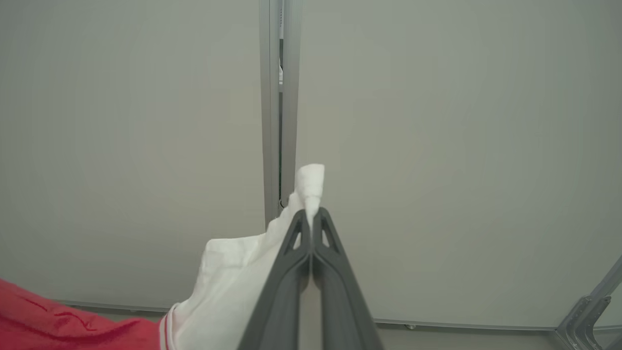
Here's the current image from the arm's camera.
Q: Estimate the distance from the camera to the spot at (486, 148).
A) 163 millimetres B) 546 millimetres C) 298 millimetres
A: B) 546 millimetres
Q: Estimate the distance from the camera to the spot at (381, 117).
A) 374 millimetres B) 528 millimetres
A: B) 528 millimetres
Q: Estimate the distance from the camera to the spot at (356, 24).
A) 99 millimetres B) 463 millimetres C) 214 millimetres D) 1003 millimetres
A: B) 463 millimetres
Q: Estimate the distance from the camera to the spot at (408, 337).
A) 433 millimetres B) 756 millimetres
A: B) 756 millimetres
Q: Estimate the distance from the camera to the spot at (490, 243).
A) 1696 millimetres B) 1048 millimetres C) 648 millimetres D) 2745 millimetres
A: C) 648 millimetres
